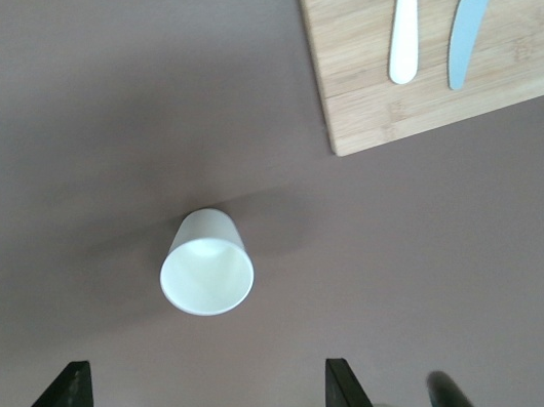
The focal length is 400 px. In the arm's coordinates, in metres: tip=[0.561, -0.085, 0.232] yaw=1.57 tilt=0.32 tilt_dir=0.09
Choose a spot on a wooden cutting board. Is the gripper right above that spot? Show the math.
Wooden cutting board: pixel (372, 111)
Going straight down, the gripper lands at: (212, 177)
Offset right in the image ≈ 0.140 m
Offset up in the image ≈ 0.063 m
Image right, in the arm's axes = (cos(yaw), sin(yaw)) = (cos(1.57), sin(1.57)) = (0.001, 1.000)
Image up, in the arm's axes = (-sin(yaw), cos(yaw)) = (-1.000, 0.001)
Move = offset right × image right + offset up × image up = 0.140 × (0.001, 1.000) + 0.063 × (-1.000, 0.001) = (-0.063, 0.140) m
Target = tip + move = (0.561, -0.085) + (-0.063, 0.140) = (0.498, 0.055) m
Distance to move = √((-0.063)² + 0.140²) = 0.154 m
Lined up (within 0.02 m)? 0.154 ≥ 0.02, so no
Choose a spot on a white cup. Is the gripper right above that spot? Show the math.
White cup: pixel (207, 273)
Going straight down, the gripper lands at: (212, 177)
Offset right in the image ≈ -0.007 m
Offset up in the image ≈ -0.085 m
Image right, in the arm's axes = (cos(yaw), sin(yaw)) = (cos(1.57), sin(1.57)) = (0.001, 1.000)
Image up, in the arm's axes = (-sin(yaw), cos(yaw)) = (-1.000, 0.001)
Move = offset right × image right + offset up × image up = -0.007 × (0.001, 1.000) + (-0.085) × (-1.000, 0.001) = (0.085, -0.007) m
Target = tip + move = (0.561, -0.085) + (0.085, -0.007) = (0.646, -0.092) m
Distance to move = √(0.085² + (-0.007)²) = 0.085 m
Lined up (within 0.02 m)? 0.085 ≥ 0.02, so no
